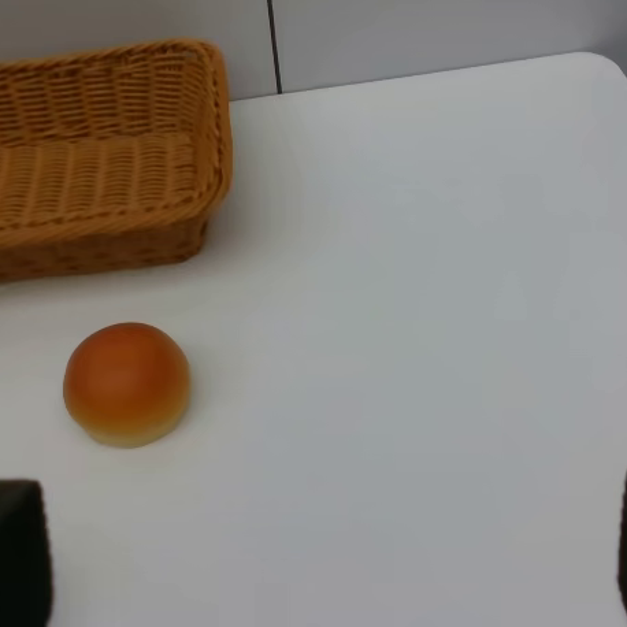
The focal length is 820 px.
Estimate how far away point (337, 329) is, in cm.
49.3
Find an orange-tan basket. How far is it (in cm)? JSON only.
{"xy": [34, 175], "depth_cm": 60.4}
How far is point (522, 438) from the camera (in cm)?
43.1
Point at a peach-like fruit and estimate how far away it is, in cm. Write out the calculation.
Pixel: (126, 385)
Edge pixels: (63, 385), (190, 385)
Apparent size = 190 - 63 = 127 px
Actual size ≈ 6.6 cm
Depth = focal length × actual size / apparent size = 820 × 6.6 / 127 = 42.6 cm
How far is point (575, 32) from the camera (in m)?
0.651
